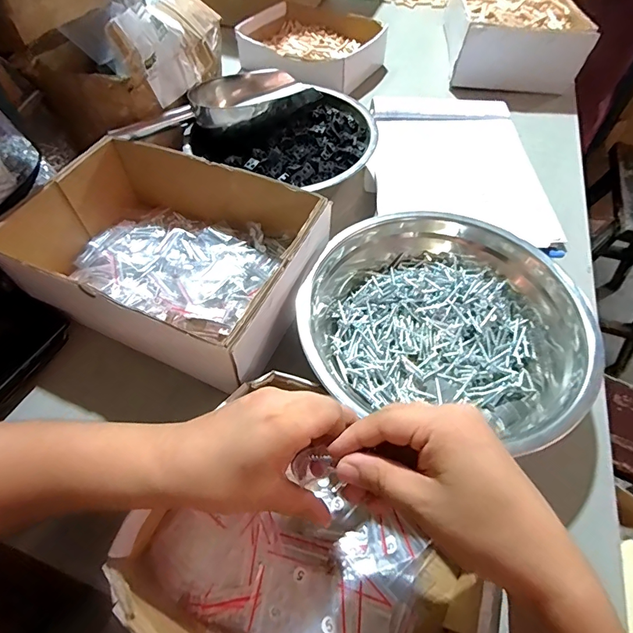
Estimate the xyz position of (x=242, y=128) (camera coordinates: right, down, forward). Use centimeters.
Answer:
(-9.4, -23.7, 49.8)

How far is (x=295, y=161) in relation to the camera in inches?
19.03

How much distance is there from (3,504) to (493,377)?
0.40 metres

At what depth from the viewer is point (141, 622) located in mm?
254

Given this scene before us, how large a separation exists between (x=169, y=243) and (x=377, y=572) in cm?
37.0

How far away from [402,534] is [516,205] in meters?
0.42

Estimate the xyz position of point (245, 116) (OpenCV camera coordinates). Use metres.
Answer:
(-0.088, -0.249, 0.489)

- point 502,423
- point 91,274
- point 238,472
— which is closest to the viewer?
point 238,472

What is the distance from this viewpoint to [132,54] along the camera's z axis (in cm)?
42.2

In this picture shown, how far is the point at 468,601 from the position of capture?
298 millimetres

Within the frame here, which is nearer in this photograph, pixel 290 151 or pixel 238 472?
pixel 238 472

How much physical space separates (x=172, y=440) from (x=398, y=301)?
263mm

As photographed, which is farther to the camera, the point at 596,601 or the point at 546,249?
the point at 546,249

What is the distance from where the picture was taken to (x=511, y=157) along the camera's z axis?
1.941ft

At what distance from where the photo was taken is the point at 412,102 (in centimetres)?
65.0

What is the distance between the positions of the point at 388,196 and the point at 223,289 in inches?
10.42

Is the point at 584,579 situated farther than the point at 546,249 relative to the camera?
No

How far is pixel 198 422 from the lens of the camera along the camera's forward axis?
273 millimetres

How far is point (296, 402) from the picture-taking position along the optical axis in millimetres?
263

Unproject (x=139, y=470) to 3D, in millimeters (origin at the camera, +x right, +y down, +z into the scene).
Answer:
(-110, 95, 253)

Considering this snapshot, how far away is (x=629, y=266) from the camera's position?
4.484 feet

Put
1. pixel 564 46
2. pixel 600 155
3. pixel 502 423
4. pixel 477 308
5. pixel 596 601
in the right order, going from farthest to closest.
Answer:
1. pixel 600 155
2. pixel 564 46
3. pixel 477 308
4. pixel 502 423
5. pixel 596 601

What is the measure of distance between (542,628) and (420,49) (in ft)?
2.97
